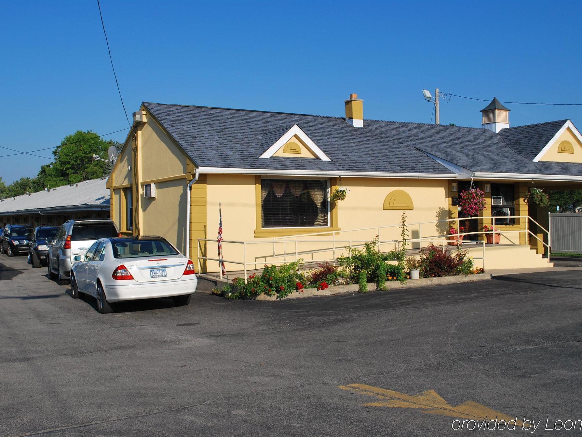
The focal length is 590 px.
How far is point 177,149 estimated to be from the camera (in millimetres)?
17241

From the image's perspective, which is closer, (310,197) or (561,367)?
(561,367)

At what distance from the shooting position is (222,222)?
53.9ft

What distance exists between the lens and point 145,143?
2025 cm

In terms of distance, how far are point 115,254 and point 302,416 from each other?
303 inches

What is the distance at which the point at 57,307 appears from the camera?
509 inches

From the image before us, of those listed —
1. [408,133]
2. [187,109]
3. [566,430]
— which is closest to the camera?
[566,430]

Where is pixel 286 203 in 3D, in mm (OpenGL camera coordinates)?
(-146, 456, -17645)

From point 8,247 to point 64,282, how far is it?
17436mm

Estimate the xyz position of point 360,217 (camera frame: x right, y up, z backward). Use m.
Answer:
(2.23, 0.05, -18.75)

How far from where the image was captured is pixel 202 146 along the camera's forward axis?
17.0 metres

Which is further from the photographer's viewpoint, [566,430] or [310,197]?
[310,197]

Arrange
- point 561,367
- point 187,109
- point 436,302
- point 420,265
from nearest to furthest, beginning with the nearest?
point 561,367 → point 436,302 → point 420,265 → point 187,109

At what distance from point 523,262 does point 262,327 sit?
12.6 meters

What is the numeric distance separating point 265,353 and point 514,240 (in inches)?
641

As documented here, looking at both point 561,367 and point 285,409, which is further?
point 561,367

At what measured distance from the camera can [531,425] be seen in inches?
200

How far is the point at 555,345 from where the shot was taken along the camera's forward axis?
8132 mm

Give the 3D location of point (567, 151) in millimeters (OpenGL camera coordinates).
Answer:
(11296, 2745, -23752)

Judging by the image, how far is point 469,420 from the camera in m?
5.22

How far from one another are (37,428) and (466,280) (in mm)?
12937

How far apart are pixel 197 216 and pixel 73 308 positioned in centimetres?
451

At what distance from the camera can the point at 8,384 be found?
6.71m
